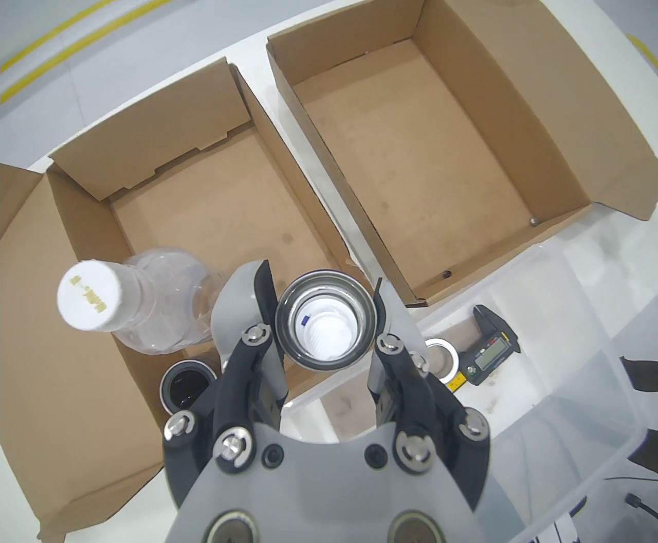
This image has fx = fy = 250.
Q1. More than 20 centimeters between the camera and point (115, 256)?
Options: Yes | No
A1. Yes

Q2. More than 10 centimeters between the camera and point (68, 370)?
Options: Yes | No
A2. Yes

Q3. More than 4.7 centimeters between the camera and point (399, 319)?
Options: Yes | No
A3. Yes

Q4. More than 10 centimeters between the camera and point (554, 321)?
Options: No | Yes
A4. Yes

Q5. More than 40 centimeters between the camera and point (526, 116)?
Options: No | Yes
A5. No

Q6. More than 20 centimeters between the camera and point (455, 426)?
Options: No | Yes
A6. No

